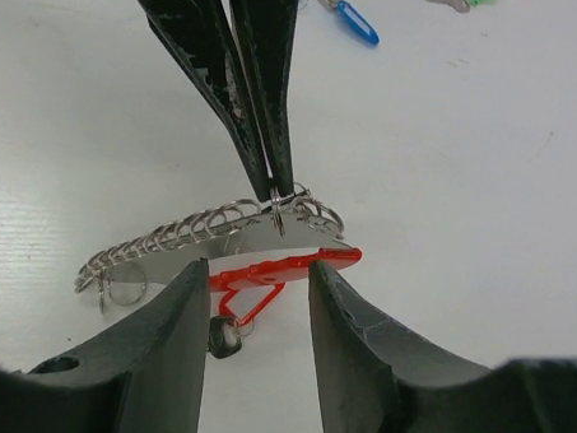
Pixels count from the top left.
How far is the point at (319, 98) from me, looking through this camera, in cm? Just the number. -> 38.2
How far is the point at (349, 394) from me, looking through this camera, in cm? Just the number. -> 8.4
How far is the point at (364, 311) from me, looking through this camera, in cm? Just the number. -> 10.5
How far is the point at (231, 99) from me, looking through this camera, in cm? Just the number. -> 13.8
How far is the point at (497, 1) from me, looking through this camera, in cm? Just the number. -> 51.6
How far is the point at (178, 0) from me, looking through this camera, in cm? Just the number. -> 11.2
